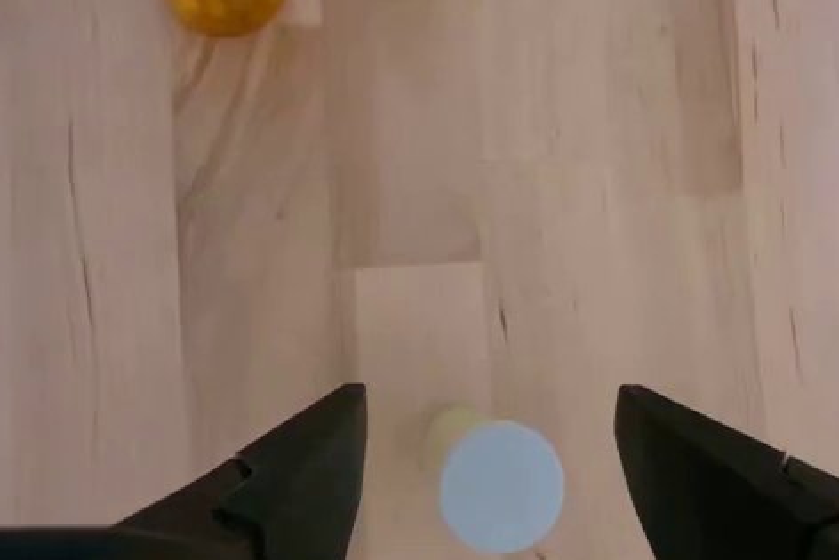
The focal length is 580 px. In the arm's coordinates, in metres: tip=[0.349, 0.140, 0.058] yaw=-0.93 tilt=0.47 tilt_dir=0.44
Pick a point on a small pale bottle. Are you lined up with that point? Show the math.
Small pale bottle: at (498, 486)
Where the gripper would land: (459, 392)
Offset right in the image ~ 0.001 m
Offset up in the image ~ -0.017 m
Image right, in the arm's axes = (cos(yaw), sin(yaw)) = (cos(-0.93), sin(-0.93)) = (0.598, -0.802)
Image up, in the arm's axes = (-sin(yaw), cos(yaw)) = (0.802, 0.598)
Move = offset right * image right + offset up * image up = 0.001 * (0.598, -0.802) + (-0.017) * (0.802, 0.598) = (-0.013, -0.011) m
Goal = tip + move = (0.349, 0.140) + (-0.013, -0.011) = (0.336, 0.129) m
Distance to move = sqrt((-0.013)**2 + (-0.011)**2) = 0.017 m
Lined up (within 0.02 m)? 0.017 < 0.02, so yes
